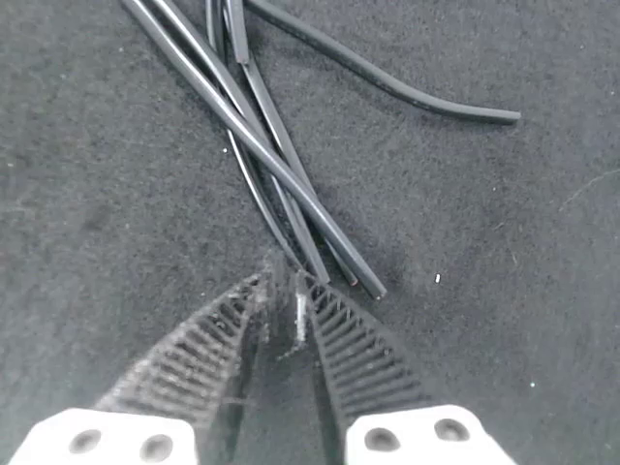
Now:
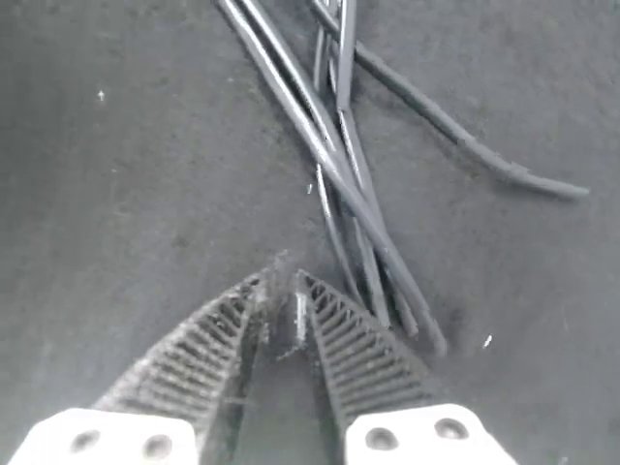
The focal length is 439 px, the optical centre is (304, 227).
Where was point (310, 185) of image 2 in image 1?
[224, 150]
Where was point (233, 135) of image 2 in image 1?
[132, 108]
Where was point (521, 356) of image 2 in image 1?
[472, 293]
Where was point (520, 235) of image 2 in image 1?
[454, 170]
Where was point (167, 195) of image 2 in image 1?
[70, 181]
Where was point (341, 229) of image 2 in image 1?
[264, 191]
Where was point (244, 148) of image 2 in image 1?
[146, 120]
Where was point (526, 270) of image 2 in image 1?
[465, 205]
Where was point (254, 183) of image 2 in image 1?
[162, 156]
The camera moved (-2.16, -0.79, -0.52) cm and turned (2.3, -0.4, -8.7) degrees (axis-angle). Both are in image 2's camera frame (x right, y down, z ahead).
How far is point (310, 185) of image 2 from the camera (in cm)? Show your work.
Match in image 1: (224, 150)
Lens distortion: small
Corrected for the turn = (224, 150) rotated by (-2.3, 0.4, 8.7) degrees = (239, 157)
Disparity in x = 239 − 310 = -71 px
Pixels from centre = 239 − 304 = -65 px
Depth = (focal length × move right − pixels from centre × move ahead) / disparity = (439 × (-2.16) − (-65) × (-0.52)) / (-71) = (-948.24 − 33.8) / (-71) = -982.04 / (-71) = 13.8 cm
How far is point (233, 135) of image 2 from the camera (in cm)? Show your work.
Match in image 1: (132, 108)
Lens distortion: small
Corrected for the turn = (132, 108) rotated by (-2.3, 0.4, 8.7) degrees = (156, 103)
Disparity in x = 156 − 233 = -77 px
Pixels from centre = 156 − 304 = -148 px
Depth = (focal length × move right − pixels from centre × move ahead) / disparity = (439 × (-2.16) − (-148) × (-0.52)) / (-77) = (-948.24 − 76.96) / (-77) = -1025.2 / (-77) = 13.3 cm
